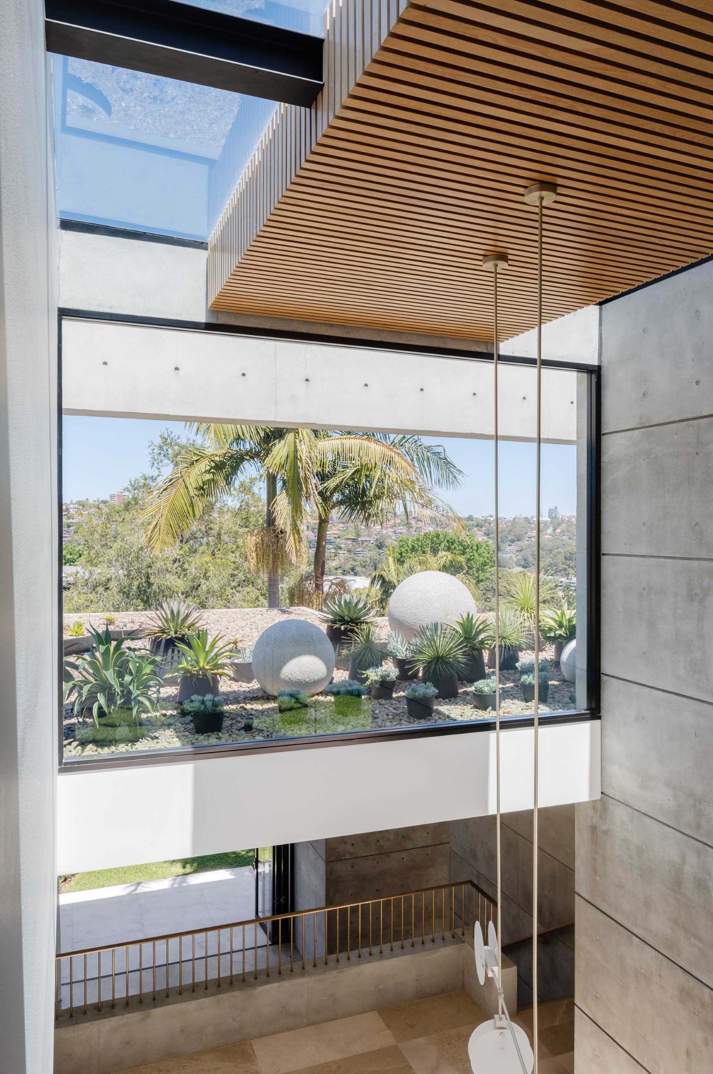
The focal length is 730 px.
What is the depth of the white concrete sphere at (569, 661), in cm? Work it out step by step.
Opposite edges: (572, 639), (572, 683)
Real size ~ 35.0 cm
Size in pixels = 683 - 639 = 44 px
Depth = focal length * real size / size in pixels = 730 * 35.0 / 44 = 580.7 cm
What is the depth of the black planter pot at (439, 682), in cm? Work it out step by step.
Opposite edges: (422, 680), (457, 680)
Real size ~ 26.4 cm
Size in pixels = 457 - 422 = 35 px
Depth = focal length * real size / size in pixels = 730 * 26.4 / 35 = 550.6 cm
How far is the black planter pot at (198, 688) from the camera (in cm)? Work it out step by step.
Opposite edges: (178, 690), (219, 682)
Real size ~ 27.8 cm
Size in pixels = sqrt((219 - 178)**2 + (690 - 682)**2) = 42 px
Depth = focal length * real size / size in pixels = 730 * 27.8 / 42 = 483.2 cm
